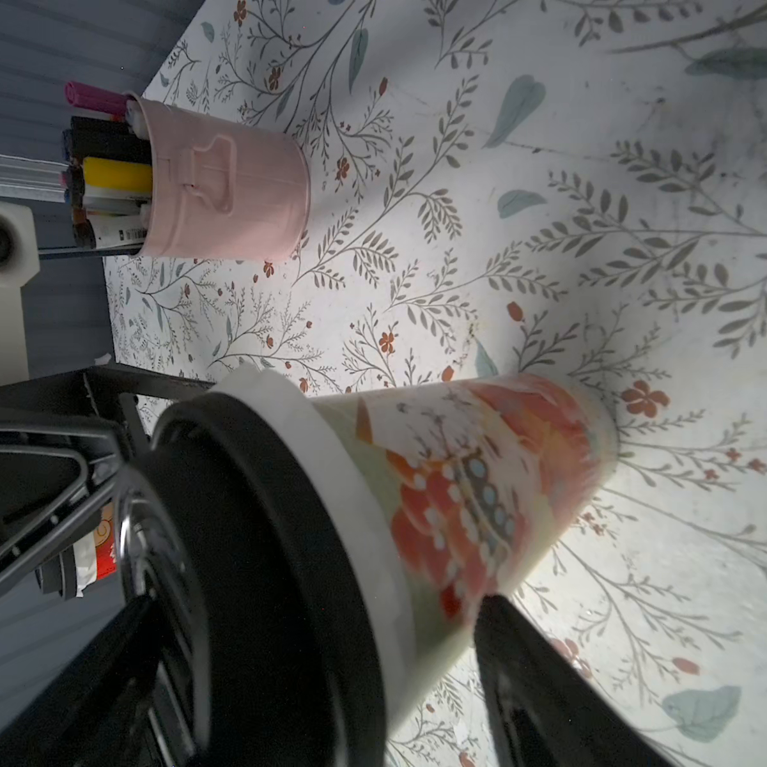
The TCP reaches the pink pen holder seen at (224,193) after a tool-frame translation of 6.9cm to the left, 6.2cm up and 23.6cm forward.
